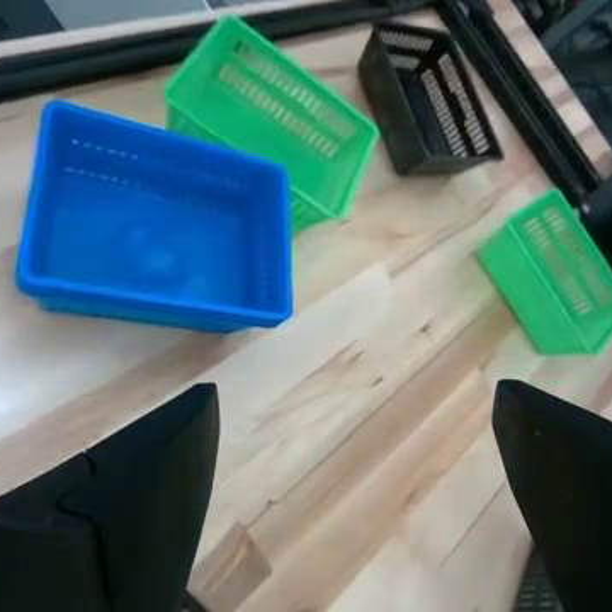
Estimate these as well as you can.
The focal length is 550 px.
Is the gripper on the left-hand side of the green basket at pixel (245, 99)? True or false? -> False
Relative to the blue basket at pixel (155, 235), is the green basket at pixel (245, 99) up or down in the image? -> up
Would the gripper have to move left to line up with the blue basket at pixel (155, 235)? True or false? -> True
